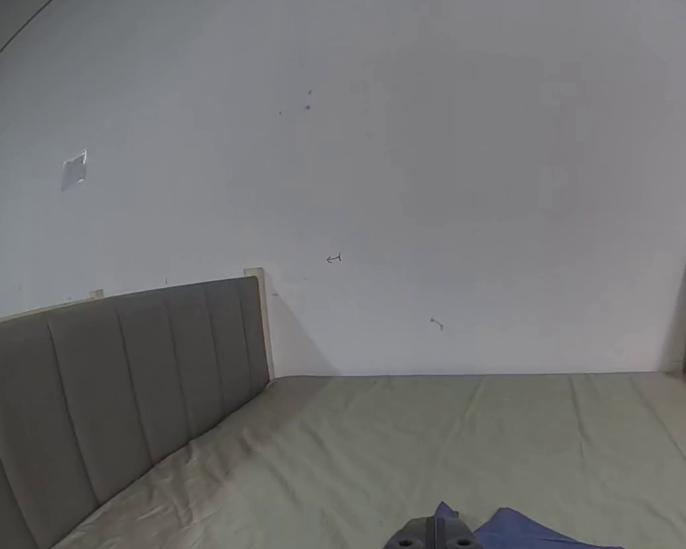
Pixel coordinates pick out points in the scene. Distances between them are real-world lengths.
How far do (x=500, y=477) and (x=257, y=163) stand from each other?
1234mm

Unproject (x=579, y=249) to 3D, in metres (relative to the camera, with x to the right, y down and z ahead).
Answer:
(0.734, -0.110, 1.030)

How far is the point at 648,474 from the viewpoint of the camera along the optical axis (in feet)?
1.356

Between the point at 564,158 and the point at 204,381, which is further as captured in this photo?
the point at 564,158

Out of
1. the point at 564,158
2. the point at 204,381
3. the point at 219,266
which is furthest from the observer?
the point at 219,266

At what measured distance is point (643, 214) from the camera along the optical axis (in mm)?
958

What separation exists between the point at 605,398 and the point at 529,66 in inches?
42.70

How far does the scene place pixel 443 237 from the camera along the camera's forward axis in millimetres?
1154

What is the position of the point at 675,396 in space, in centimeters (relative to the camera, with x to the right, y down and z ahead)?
(90.8, 29.7, 70.8)

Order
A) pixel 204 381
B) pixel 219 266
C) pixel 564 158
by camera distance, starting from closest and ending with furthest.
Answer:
pixel 204 381 → pixel 564 158 → pixel 219 266

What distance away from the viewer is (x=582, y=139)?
3.322 ft

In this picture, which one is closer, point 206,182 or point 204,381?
point 204,381

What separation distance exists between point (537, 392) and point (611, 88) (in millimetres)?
1055

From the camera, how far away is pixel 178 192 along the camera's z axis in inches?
56.37

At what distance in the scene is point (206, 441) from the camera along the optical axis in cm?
77.7

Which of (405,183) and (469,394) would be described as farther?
(405,183)

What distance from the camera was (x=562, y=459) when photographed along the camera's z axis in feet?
1.735

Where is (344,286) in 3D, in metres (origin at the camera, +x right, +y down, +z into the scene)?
(0.005, 0.040, 1.249)

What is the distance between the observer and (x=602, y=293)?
1009mm

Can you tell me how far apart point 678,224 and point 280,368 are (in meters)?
1.499

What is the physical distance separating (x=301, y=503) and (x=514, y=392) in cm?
66.4

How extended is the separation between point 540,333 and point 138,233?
5.287 feet

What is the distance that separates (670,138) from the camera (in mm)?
906
